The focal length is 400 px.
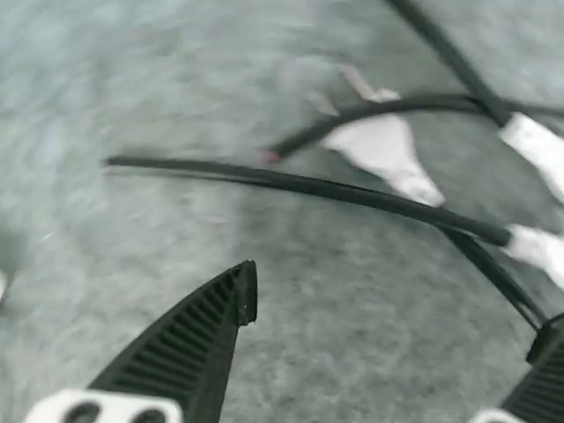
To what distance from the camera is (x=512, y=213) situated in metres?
0.135

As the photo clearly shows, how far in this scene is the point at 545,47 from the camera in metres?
0.133

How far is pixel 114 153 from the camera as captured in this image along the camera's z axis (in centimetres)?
13.4

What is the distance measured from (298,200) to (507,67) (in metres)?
0.083

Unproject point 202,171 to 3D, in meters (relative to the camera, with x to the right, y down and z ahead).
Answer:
(-0.030, -0.014, 0.134)

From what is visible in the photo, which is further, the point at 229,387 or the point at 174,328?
the point at 229,387

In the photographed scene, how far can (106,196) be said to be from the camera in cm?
13.4

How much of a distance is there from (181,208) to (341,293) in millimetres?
62

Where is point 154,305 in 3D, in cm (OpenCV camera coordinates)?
(-4.6, 3.2, 13.6)

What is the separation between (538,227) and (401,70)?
7.1cm

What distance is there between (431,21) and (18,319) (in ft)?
0.565

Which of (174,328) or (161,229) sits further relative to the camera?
(161,229)

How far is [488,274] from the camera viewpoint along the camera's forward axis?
5.17 inches

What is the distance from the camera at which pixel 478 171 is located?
13.5 cm

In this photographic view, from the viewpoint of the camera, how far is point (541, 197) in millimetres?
135

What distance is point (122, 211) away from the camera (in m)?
0.134

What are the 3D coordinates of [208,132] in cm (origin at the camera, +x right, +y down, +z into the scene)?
(-2.8, -2.7, 13.3)

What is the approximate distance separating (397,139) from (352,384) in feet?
0.275

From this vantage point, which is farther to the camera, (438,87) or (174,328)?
(438,87)

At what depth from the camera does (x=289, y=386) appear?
0.449 ft
